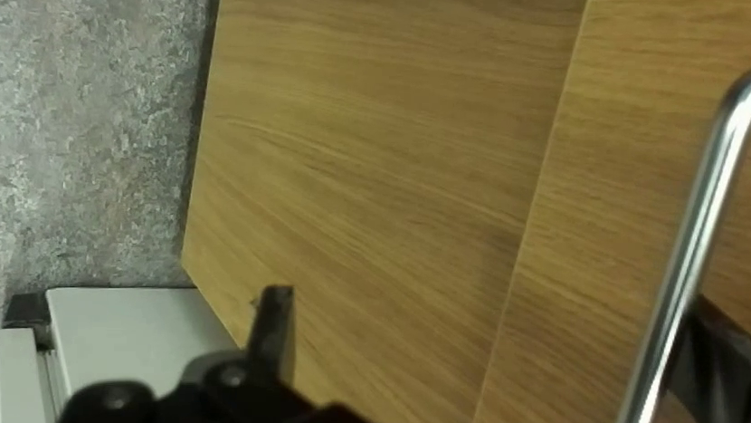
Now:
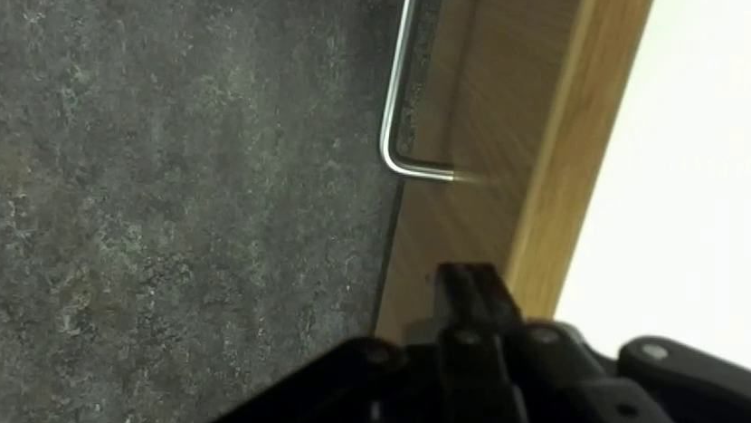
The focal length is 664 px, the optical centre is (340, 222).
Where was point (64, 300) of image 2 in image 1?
out of view
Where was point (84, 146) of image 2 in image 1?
out of view
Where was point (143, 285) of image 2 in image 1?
out of view
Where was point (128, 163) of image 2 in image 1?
out of view
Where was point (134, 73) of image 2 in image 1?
out of view
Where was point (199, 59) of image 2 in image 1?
out of view
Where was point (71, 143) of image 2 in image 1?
out of view
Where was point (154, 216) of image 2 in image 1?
out of view
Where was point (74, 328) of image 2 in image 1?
out of view
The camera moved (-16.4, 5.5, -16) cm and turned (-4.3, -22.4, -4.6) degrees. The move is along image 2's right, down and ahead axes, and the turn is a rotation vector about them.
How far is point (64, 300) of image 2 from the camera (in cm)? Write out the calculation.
Same point in image 1: out of view, so can't triangulate
Estimated depth ≈ 114.1 cm
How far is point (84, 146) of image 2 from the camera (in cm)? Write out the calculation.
Same point in image 1: out of view, so can't triangulate
Estimated depth ≈ 104.2 cm
